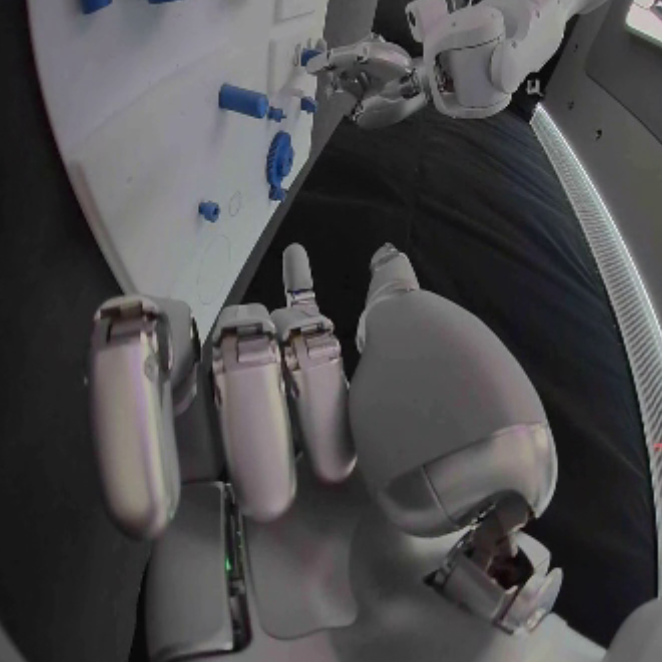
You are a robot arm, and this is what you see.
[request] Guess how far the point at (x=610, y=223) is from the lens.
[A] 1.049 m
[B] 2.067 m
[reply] [A] 1.049 m
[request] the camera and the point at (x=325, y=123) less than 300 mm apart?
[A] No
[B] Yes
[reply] [A] No
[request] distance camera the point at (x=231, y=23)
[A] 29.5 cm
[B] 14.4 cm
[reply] [B] 14.4 cm
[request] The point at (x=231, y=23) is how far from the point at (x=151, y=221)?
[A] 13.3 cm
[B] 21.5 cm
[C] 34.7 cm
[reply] [A] 13.3 cm
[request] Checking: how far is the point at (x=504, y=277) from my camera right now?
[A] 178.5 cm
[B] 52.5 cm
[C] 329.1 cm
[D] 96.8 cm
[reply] [D] 96.8 cm
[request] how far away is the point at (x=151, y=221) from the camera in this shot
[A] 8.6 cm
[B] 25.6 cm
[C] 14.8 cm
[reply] [C] 14.8 cm
